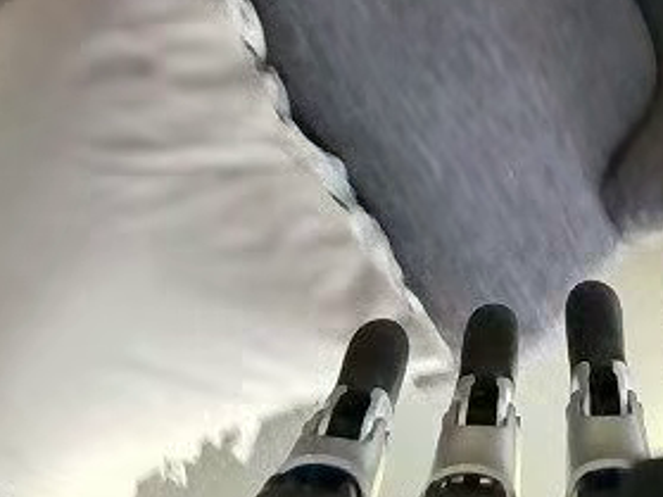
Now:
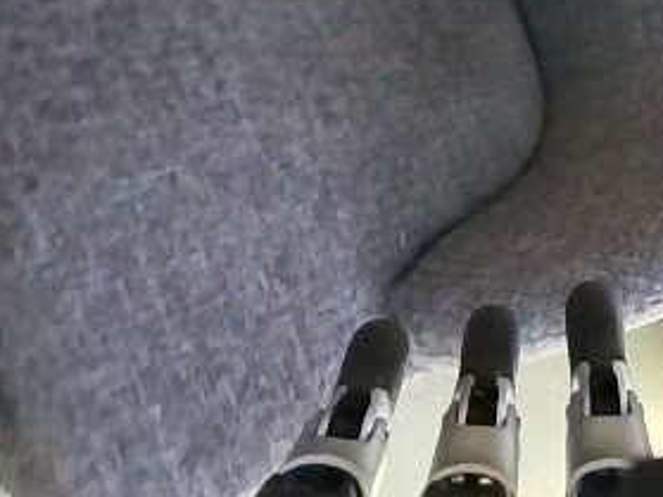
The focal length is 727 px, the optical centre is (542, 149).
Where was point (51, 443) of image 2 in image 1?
[456, 289]
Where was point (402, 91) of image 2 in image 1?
[576, 48]
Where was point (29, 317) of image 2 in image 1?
[434, 215]
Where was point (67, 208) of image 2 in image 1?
[441, 147]
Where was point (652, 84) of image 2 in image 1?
out of view
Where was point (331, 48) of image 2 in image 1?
[533, 24]
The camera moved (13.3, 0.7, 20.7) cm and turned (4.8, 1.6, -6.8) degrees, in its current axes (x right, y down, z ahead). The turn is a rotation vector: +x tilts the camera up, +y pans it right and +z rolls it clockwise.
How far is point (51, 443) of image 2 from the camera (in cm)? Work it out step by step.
Match in image 1: (456, 289)
Lens distortion: small
Without the rotation = (456, 289) rotated by (-4.8, -1.6, 6.8) degrees = (413, 341)
Shift in x = 413 - 51 = 362 px
Pixels from centre = 413 - 542 = -129 px
Depth = (focal length * move right - pixels from centre * move ahead) / shift = (727 * 13.3 - (-129) * 20.7) / 362 = (9669.1 - (-2670.3)) / 362 = 12339.4 / 362 = 34.1 cm
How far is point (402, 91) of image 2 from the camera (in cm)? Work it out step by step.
Match in image 1: (576, 48)
Lens distortion: small
Without the rotation = (576, 48) rotated by (-4.8, -1.6, 6.8) degrees = (564, 113)
Shift in x = 564 - 402 = 162 px
Pixels from centre = 564 - 542 = 22 px
Depth = (focal length * move right - pixels from centre * move ahead) / shift = (727 * 13.3 - 22 * 20.7) / 162 = (9669.1 - 455.4) / 162 = 9213.7 / 162 = 56.9 cm
